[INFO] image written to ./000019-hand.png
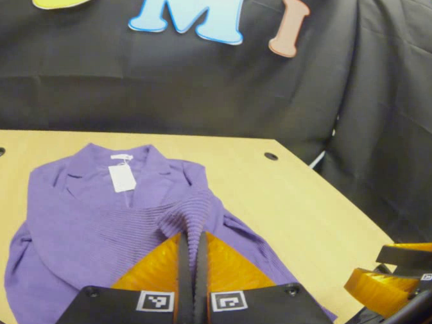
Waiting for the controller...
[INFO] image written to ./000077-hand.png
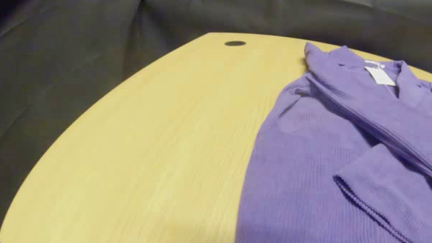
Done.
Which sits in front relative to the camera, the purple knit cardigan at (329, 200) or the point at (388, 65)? the purple knit cardigan at (329, 200)
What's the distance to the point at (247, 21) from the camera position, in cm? about 84.5 centimetres
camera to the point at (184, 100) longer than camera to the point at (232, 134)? yep
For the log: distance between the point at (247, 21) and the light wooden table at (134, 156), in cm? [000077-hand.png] about 77.7 centimetres
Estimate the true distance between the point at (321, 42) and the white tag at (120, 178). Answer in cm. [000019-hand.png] about 99.9 centimetres
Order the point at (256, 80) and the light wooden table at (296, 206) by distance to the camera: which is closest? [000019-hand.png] the light wooden table at (296, 206)
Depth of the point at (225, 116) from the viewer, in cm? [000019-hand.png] about 80.0 centimetres
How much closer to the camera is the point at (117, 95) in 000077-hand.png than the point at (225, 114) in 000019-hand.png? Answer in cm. 34.7 centimetres
